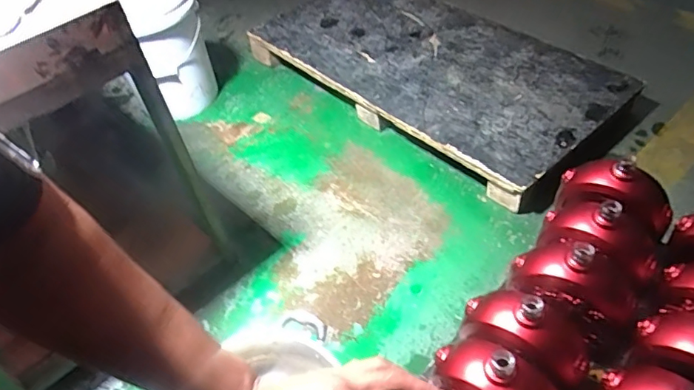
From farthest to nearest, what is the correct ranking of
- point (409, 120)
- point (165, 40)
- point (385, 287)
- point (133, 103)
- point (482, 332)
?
point (133, 103) → point (165, 40) → point (409, 120) → point (385, 287) → point (482, 332)

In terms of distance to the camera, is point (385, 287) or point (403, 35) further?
point (403, 35)

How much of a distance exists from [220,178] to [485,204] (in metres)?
0.77

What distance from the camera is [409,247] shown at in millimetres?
1341

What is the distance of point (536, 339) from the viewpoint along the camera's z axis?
513mm

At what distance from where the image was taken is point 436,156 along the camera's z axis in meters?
1.48

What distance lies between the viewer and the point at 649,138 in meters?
1.45

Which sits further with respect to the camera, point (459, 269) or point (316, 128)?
point (316, 128)

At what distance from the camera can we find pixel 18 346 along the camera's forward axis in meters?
1.13

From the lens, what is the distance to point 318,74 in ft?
5.51

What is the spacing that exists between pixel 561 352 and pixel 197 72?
1.47m

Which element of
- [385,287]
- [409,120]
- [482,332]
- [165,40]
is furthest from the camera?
[165,40]

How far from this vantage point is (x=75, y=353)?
38.5 centimetres

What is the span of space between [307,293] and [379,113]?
0.57 metres

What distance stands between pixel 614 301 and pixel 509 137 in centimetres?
86.2

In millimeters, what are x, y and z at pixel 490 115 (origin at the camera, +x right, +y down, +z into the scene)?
(392, -217, 1440)

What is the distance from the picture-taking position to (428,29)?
1.71 metres

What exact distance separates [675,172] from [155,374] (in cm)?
135.7

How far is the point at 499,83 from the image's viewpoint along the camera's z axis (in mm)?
1509

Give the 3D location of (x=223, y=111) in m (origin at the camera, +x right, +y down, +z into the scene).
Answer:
(-0.402, -0.270, 1.765)

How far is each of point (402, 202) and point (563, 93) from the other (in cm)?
54.3

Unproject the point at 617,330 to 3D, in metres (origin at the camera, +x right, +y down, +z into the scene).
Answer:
(0.299, 0.150, 0.564)

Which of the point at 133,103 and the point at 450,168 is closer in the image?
the point at 450,168
